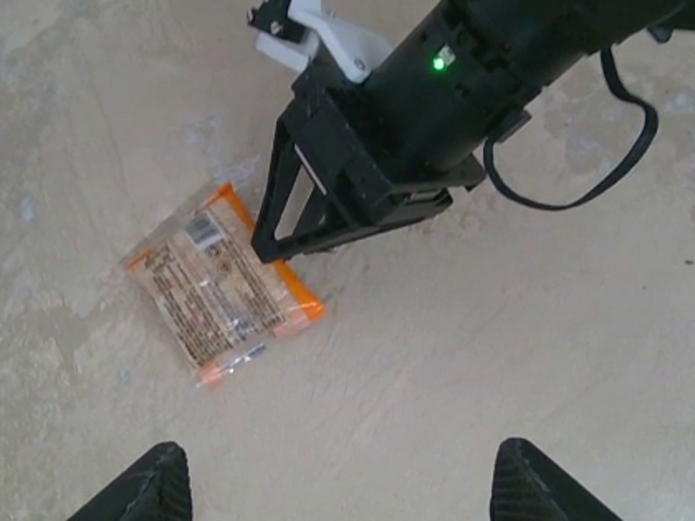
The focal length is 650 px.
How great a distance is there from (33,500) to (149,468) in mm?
295

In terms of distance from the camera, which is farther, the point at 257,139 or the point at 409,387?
the point at 257,139

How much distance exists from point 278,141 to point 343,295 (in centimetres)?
10.8

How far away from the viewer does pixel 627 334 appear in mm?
366

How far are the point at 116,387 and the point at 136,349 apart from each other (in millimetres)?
23

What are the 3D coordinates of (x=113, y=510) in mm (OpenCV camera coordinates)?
(-28, 29, 76)

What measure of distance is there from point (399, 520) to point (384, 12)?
0.313 m

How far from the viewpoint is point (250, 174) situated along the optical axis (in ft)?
1.272

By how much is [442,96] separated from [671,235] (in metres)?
0.204

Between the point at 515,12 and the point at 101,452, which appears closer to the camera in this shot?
the point at 515,12

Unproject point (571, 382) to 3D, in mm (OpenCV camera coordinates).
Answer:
(123, 67, 357)

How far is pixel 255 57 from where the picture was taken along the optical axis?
0.413m

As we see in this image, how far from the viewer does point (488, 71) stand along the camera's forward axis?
248 mm

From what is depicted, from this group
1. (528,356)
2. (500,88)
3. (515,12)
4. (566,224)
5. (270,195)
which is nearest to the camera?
(515,12)

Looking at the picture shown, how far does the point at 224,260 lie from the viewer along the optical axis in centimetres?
34.8

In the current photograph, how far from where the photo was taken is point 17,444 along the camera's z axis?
1.106ft

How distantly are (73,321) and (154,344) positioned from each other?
0.159ft

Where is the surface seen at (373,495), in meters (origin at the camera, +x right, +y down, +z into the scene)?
(0.013, 0.121, 0.336)

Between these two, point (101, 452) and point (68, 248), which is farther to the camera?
point (68, 248)

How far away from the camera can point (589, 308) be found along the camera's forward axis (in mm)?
370

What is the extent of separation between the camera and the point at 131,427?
1.121ft

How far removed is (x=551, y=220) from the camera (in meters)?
0.385

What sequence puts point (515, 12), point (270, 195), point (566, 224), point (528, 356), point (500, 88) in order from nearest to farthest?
point (515, 12) → point (500, 88) → point (270, 195) → point (528, 356) → point (566, 224)
